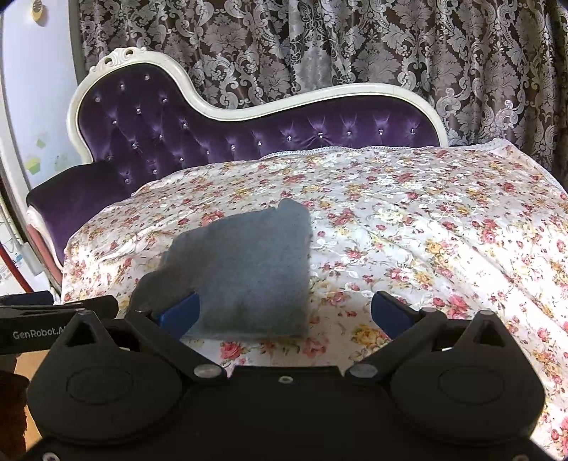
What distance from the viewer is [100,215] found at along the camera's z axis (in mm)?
633

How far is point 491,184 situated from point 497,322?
0.52 m

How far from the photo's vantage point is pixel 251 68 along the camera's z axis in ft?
2.44

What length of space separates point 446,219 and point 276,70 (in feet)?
2.12

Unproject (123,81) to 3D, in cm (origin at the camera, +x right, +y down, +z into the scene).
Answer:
(-57.3, -52.8, 67.3)

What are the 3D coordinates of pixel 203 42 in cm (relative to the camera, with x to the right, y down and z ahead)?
(-27.0, -60.9, 65.1)

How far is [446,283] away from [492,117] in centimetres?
67.2

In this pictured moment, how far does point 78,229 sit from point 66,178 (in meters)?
0.18

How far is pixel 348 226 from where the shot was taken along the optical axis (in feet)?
1.26

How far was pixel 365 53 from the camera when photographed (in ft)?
2.06

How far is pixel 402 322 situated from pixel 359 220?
0.32 metres

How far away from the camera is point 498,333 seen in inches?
2.49

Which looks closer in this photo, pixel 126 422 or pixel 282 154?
pixel 126 422

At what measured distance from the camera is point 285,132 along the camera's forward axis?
0.76 m

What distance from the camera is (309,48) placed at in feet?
2.07

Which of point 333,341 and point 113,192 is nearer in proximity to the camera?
point 333,341

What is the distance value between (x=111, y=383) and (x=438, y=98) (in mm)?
890

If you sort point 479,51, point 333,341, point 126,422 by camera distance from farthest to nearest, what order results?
1. point 479,51
2. point 333,341
3. point 126,422

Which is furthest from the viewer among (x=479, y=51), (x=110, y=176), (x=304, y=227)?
(x=110, y=176)

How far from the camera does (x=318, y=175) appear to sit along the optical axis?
58.4 centimetres

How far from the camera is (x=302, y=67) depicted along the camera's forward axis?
67.2 cm

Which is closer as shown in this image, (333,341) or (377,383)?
(377,383)

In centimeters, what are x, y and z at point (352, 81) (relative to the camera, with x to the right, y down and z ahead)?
(19.3, -46.1, 69.2)
